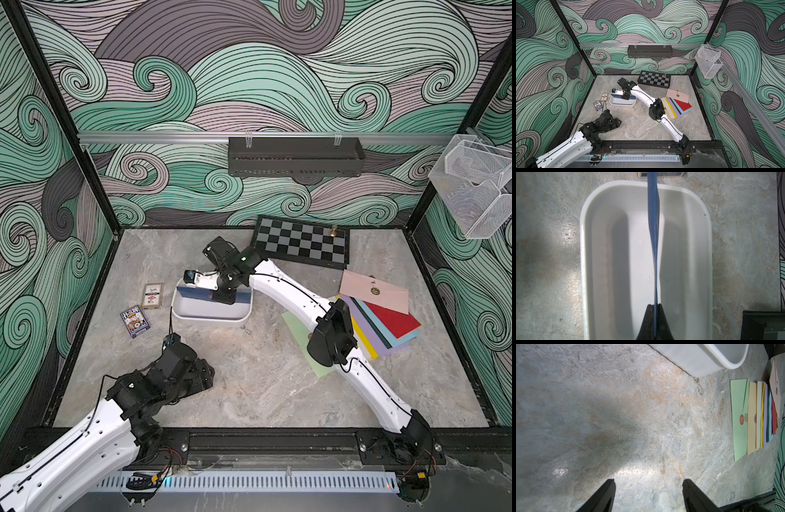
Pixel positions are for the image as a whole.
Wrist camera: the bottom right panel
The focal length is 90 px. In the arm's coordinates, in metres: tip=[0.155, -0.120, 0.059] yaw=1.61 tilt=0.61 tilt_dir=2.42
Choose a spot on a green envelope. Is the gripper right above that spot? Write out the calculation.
Green envelope: pixel (739, 416)
Where the gripper would land: (633, 463)
Gap right in the image ≈ 0.320 m
Gap up in the image ≈ 0.076 m
Image right, in the arm's axes = (cos(yaw), sin(yaw)) = (cos(1.61), sin(1.61)) = (-0.039, 0.999)
Image up, in the arm's axes = (-sin(yaw), cos(yaw)) = (-0.999, -0.039)
Move = gap right × image right + gap up × image up = 0.320 × (-0.039, 0.999) + 0.076 × (-0.999, -0.039) = (-0.088, 0.317) m
Target = tip + move = (0.155, -0.120) + (-0.088, 0.317) = (0.067, 0.197) m
Distance to move = √((-0.088)² + 0.317²) = 0.329 m
Lined up (within 0.02 m)? 0.329 ≥ 0.02, so no
